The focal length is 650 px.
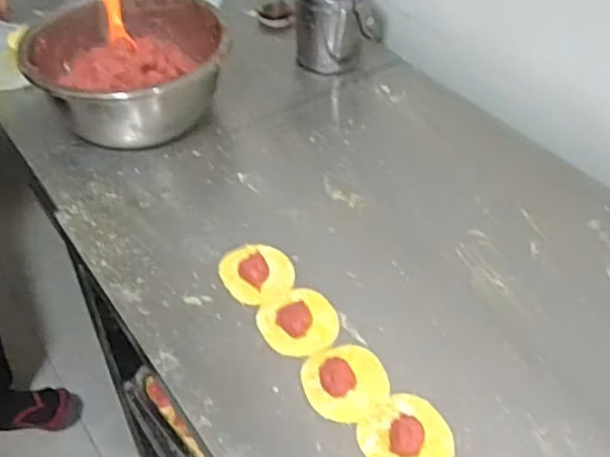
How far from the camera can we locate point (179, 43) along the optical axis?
975 millimetres

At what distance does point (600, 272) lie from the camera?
0.76 meters

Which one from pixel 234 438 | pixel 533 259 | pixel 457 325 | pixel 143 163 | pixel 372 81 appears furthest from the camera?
pixel 372 81

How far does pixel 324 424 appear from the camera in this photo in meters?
0.62

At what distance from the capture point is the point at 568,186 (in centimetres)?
85.3

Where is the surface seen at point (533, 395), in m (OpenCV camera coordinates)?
(0.219, 0.160, 0.646)

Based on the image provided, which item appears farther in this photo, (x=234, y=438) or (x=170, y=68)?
(x=170, y=68)

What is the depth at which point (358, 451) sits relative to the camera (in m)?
0.60

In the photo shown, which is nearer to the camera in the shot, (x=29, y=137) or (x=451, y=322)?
(x=451, y=322)

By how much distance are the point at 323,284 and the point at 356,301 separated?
0.04 metres

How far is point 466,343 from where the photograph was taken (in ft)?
2.24

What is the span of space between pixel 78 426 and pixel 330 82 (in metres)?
0.91

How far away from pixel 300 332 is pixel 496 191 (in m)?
0.34

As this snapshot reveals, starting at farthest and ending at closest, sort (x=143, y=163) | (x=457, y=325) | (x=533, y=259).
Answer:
(x=143, y=163)
(x=533, y=259)
(x=457, y=325)

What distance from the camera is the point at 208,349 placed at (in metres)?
0.67

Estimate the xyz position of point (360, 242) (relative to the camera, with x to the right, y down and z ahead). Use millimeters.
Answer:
(65, 16, 777)

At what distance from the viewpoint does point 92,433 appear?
1378 mm

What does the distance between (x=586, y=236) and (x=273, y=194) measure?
37.9 cm

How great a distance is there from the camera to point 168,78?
0.88 m

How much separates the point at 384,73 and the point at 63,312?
94.1 centimetres

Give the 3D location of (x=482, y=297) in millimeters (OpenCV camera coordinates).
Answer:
(194, 75, 730)

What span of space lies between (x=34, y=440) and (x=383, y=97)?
100.8cm

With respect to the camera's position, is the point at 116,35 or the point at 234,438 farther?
the point at 116,35
